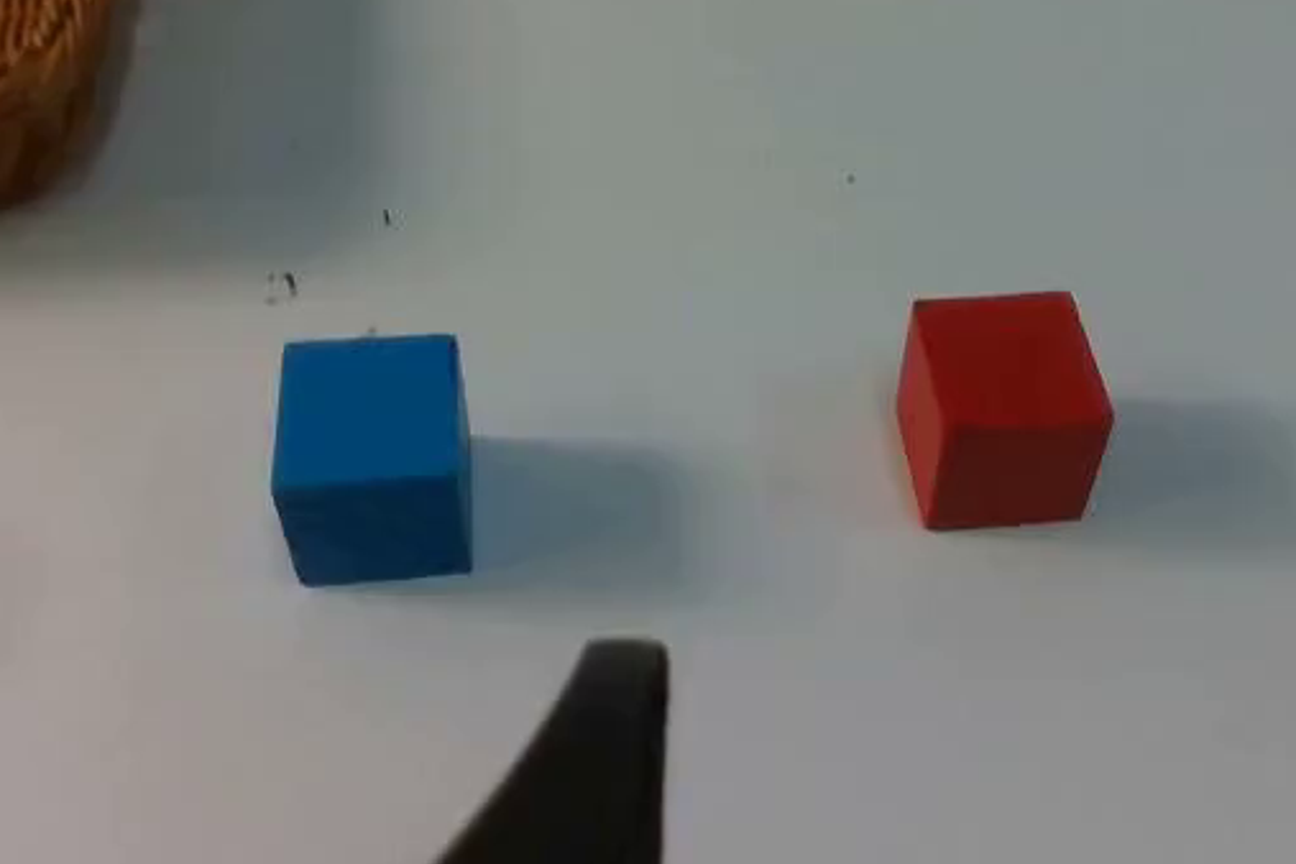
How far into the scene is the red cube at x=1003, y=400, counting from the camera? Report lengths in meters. 0.432 m.
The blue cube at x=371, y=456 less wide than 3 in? Yes.
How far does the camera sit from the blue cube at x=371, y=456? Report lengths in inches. 16.4 in.
